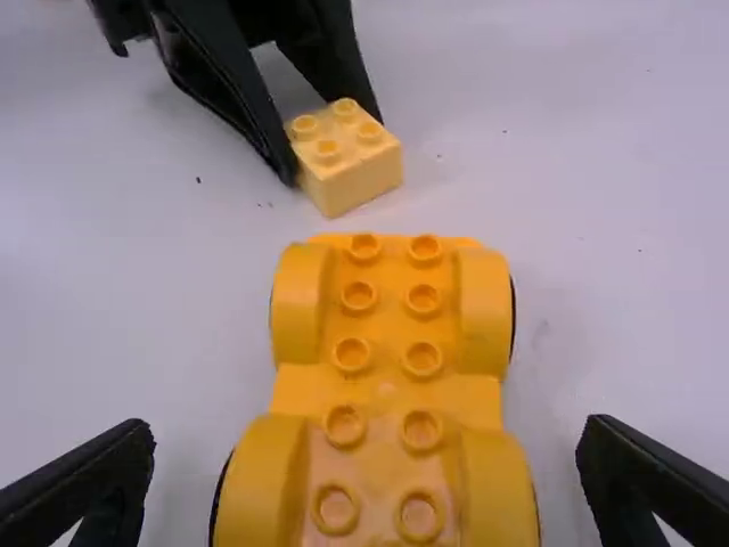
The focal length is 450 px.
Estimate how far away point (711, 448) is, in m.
0.109
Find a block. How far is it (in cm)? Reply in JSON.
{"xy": [350, 156], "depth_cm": 15.2}
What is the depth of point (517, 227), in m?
0.154
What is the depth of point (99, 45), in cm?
25.4
